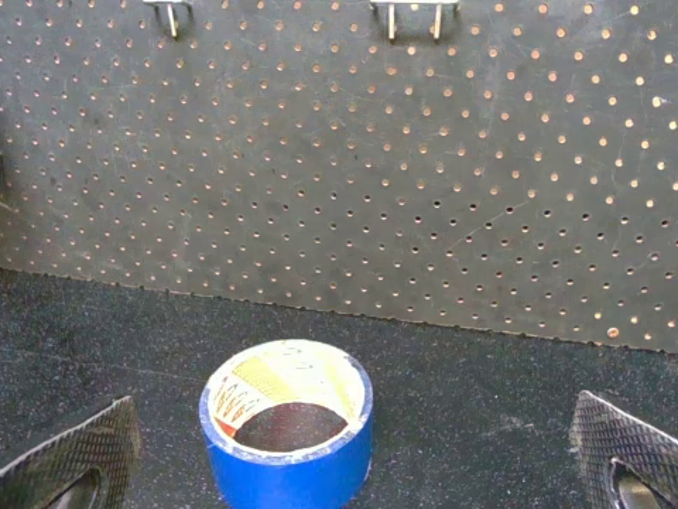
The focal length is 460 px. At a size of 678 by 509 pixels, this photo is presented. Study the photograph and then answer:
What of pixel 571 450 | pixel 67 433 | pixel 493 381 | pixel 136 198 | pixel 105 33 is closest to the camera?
pixel 67 433

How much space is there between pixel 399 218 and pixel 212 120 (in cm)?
15.9

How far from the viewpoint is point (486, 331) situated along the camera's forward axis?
37.1 centimetres

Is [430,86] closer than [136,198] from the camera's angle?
Yes

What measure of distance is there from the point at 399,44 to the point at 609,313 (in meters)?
0.25

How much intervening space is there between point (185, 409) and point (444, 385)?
176 millimetres

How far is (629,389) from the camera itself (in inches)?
12.27

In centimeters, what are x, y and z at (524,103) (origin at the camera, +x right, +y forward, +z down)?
(12.1, 29.5, -9.8)

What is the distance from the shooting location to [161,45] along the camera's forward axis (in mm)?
338

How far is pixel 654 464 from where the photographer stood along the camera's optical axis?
7.1 cm

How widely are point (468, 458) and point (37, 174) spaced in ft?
1.36

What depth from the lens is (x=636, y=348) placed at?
34.6cm

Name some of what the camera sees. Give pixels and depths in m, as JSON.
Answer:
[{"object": "tape roll", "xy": [284, 423], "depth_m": 0.296}]

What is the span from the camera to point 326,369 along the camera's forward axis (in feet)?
0.93

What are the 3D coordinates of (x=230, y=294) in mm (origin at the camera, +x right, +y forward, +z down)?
(-96, 417, 36)

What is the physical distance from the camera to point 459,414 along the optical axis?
298 mm

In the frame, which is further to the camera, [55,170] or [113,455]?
[55,170]

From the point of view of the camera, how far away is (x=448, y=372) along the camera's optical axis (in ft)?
1.09
